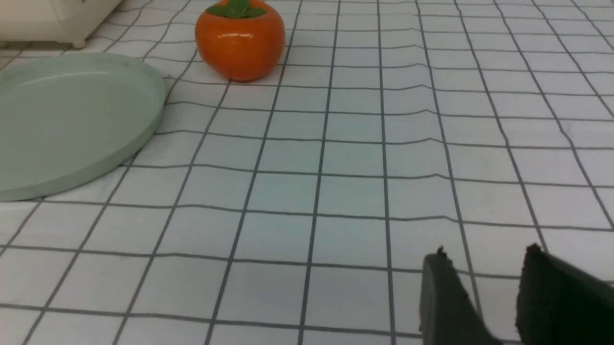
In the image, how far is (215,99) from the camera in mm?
396

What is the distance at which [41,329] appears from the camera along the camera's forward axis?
23.6cm

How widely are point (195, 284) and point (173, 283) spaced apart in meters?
0.013

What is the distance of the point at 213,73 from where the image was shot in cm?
43.2

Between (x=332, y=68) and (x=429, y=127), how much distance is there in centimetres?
12.7

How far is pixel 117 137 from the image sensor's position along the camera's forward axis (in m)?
0.350

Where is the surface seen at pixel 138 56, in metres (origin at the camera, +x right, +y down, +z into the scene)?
(-0.185, -0.129, 0.456)

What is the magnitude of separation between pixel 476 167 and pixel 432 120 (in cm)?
6.4

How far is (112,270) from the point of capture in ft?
0.863

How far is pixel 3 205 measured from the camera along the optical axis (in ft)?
1.001

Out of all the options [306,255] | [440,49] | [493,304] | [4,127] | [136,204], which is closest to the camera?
[493,304]

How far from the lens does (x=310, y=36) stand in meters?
0.483

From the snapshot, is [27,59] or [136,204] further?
[27,59]

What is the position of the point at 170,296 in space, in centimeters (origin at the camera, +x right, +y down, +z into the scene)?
(-8.3, 6.6, 24.9)

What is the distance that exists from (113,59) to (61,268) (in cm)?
23.3

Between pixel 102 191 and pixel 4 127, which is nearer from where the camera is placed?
pixel 102 191

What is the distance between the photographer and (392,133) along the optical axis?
35.3cm
